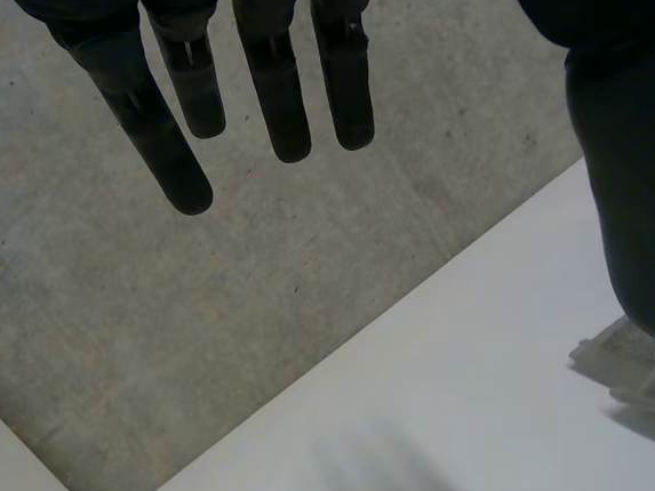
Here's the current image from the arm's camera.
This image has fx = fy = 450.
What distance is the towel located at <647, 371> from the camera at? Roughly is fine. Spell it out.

Twenty-six centimetres.

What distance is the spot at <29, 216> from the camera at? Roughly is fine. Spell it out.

Fifty-two centimetres.

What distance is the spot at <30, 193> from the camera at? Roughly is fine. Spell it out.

Fifty-one centimetres.

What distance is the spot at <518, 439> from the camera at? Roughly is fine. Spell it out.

Thirty centimetres.

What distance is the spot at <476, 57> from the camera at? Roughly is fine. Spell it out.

Sixty-five centimetres.

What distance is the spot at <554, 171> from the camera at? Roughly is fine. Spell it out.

Seventy centimetres.

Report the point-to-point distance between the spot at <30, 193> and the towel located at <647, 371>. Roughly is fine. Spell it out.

Sixty centimetres.

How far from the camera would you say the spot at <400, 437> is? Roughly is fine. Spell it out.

Thirty-eight centimetres.

